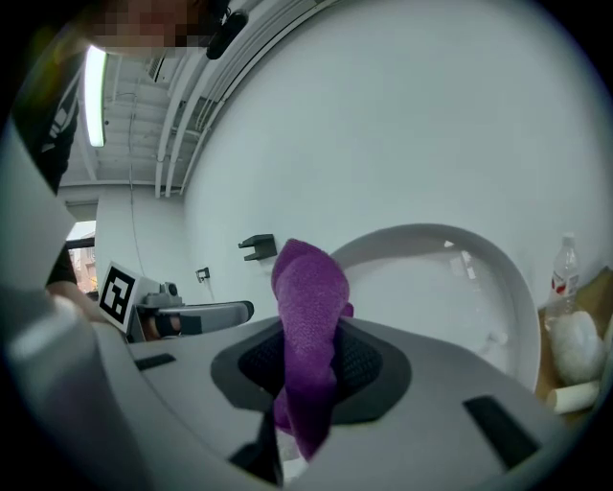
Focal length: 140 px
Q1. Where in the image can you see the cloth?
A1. 308,317

